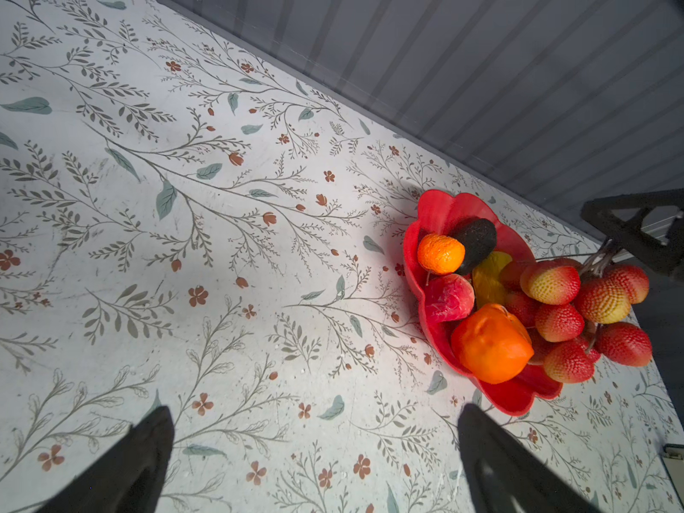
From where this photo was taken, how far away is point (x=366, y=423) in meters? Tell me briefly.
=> Along the camera's viewing axis, point (x=366, y=423) is 0.269 m out.
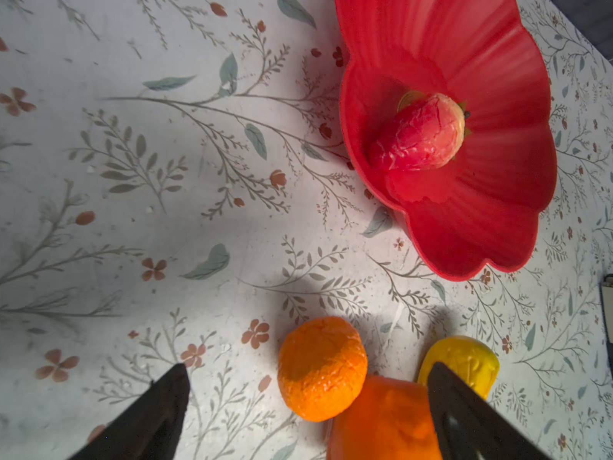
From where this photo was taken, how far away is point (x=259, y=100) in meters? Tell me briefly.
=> Along the camera's viewing axis, point (x=259, y=100) is 0.170 m out.
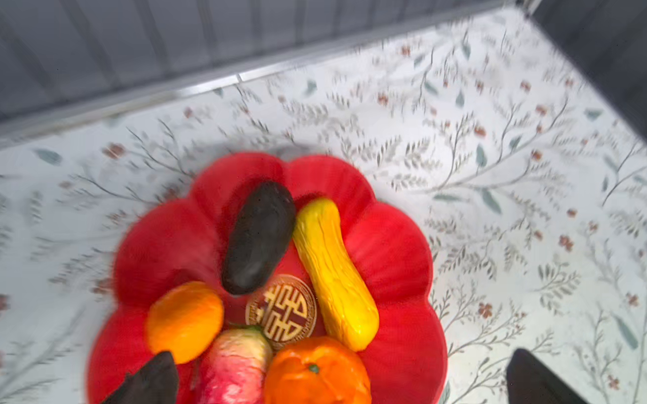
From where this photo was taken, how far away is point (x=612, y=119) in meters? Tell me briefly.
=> Along the camera's viewing axis, point (x=612, y=119) is 0.436 m out.
